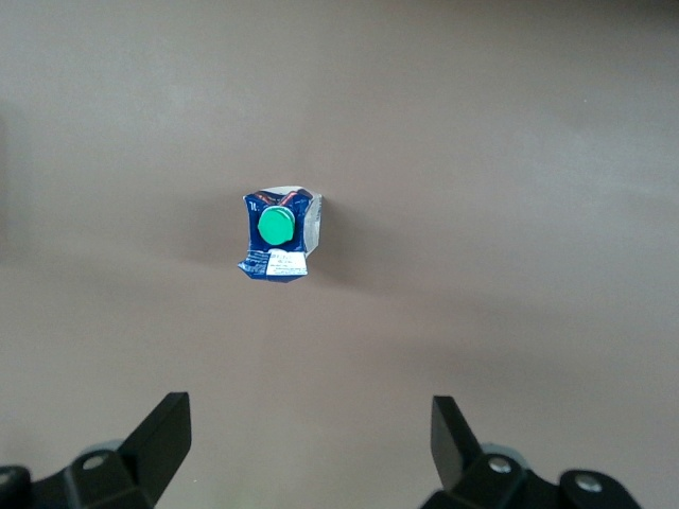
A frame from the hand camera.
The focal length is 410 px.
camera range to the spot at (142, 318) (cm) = 58
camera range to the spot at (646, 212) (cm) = 56
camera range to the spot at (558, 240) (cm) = 57
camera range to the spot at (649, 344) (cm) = 60
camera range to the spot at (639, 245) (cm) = 57
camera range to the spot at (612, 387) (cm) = 61
